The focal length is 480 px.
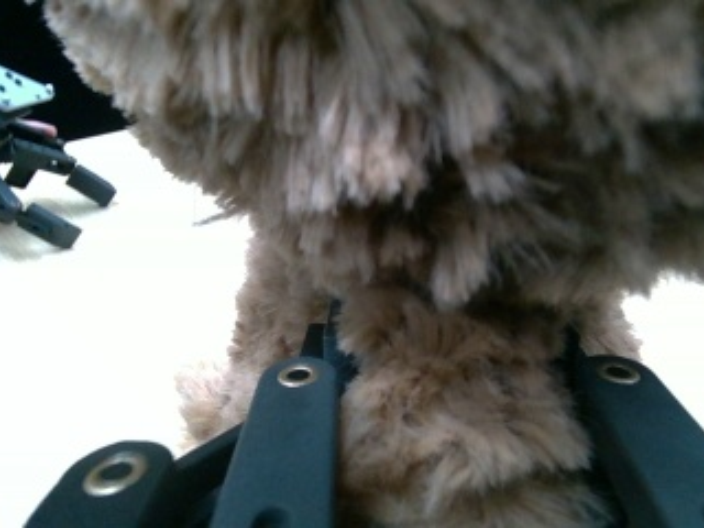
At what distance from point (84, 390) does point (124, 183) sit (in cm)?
30.2

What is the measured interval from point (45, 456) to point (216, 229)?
23.1cm

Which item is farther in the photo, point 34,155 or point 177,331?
point 34,155

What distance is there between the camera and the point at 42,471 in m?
0.25

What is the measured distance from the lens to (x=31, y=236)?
439mm

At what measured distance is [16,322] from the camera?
0.34m

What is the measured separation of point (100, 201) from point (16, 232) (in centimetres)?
7.2

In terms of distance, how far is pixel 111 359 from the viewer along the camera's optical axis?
0.31 m

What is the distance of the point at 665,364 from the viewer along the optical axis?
0.947 ft

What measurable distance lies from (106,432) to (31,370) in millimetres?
78

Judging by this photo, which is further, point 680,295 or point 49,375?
point 680,295

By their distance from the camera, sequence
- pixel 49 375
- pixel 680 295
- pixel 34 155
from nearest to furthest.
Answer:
pixel 49 375 < pixel 680 295 < pixel 34 155

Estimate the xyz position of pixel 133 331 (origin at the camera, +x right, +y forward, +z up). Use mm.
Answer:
(-145, 332, -45)

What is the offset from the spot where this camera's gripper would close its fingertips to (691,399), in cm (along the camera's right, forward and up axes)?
(18.2, 15.4, -7.4)

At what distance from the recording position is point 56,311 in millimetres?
352

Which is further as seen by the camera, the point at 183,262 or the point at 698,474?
the point at 183,262

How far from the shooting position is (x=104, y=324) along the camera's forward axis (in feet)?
1.11

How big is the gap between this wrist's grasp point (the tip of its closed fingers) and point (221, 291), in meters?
0.28

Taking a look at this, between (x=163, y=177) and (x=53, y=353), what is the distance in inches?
10.67

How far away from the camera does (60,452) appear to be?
0.841ft

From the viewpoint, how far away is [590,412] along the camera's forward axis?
66 mm

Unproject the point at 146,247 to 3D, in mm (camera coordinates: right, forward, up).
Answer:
(-173, 420, 14)

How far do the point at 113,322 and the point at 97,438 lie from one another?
3.86 inches

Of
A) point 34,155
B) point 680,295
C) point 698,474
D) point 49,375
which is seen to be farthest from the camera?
point 34,155

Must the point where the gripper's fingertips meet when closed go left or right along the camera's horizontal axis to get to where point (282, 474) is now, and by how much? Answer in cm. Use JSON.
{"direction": "left", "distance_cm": 2.7}

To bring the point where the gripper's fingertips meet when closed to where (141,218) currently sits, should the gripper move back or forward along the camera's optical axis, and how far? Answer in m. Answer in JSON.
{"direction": "forward", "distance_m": 0.351}

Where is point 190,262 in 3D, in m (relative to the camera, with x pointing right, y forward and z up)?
(-0.130, 0.399, 0.001)
